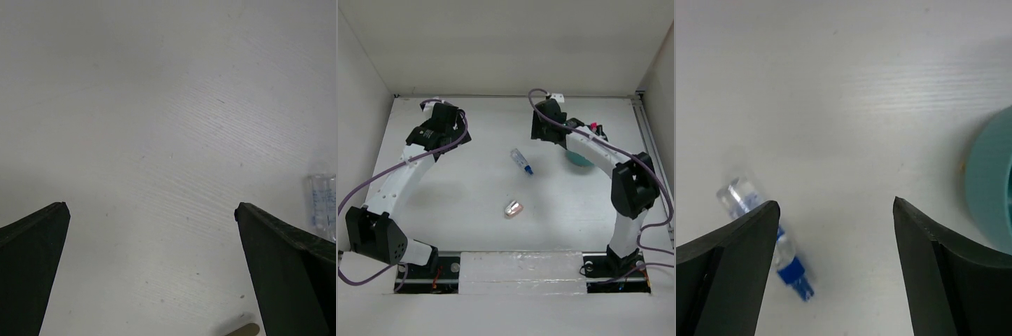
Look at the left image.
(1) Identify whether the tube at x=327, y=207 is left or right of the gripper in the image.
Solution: right
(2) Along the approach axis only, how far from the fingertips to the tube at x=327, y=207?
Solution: roughly 10.9 centimeters
